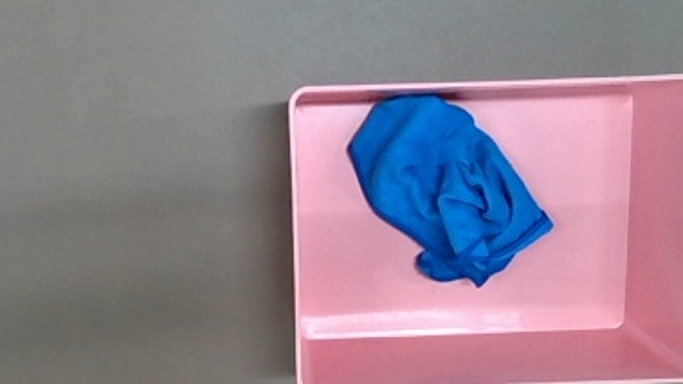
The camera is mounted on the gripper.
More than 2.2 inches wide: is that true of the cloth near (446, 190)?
Yes.
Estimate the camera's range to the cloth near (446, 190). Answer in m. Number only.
0.582
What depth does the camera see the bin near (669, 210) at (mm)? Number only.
568
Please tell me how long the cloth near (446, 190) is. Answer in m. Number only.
0.178
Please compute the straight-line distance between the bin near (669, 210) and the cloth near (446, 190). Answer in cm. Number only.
18.2
